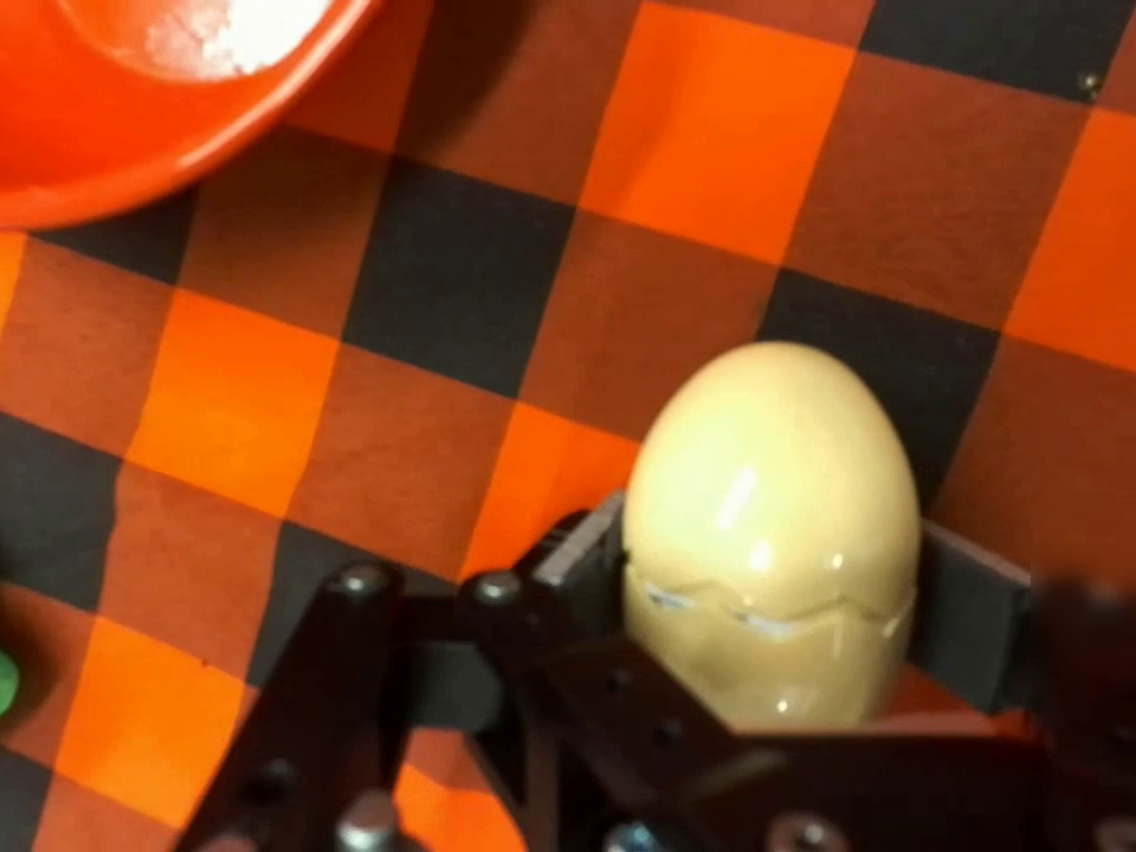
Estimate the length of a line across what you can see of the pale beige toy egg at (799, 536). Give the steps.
True size ~ 4.8 cm
Edges: (621, 536), (921, 536)
Apparent size = 921 - 621 = 300 px
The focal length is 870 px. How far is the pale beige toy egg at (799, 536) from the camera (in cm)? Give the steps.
Depth = focal length * true size / apparent size = 870 * 4.8 / 300 = 13.9 cm
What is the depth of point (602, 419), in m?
0.183
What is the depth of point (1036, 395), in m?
0.164
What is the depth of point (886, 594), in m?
0.134
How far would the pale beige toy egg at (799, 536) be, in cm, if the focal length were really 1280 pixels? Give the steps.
Depth = focal length * true size / apparent size = 1280 * 4.8 / 300 = 20.5 cm
